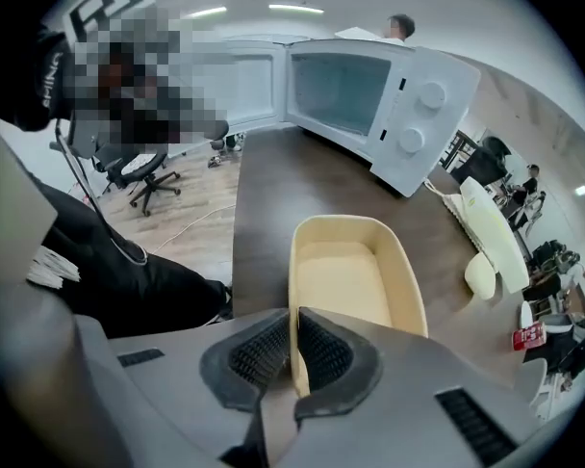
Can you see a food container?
Yes.
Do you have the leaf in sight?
No.
